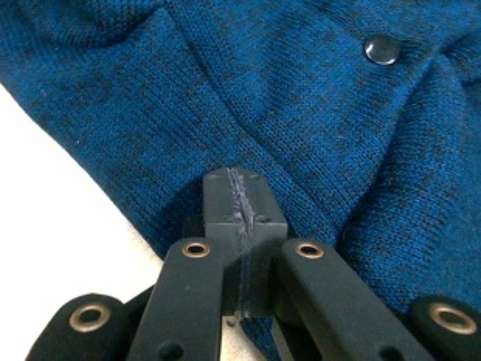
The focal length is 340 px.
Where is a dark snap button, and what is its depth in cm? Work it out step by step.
Location: (379, 48)
Endpoints: (363, 50), (401, 50)
Apparent size = 401 - 363 = 38 px
Real size ≈ 1.5 cm
Depth = focal length × real size / apparent size = 340 × 1.5 / 38 = 13.4 cm
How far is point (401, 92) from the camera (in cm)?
13.0
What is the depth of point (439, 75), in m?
0.131
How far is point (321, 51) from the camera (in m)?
0.133
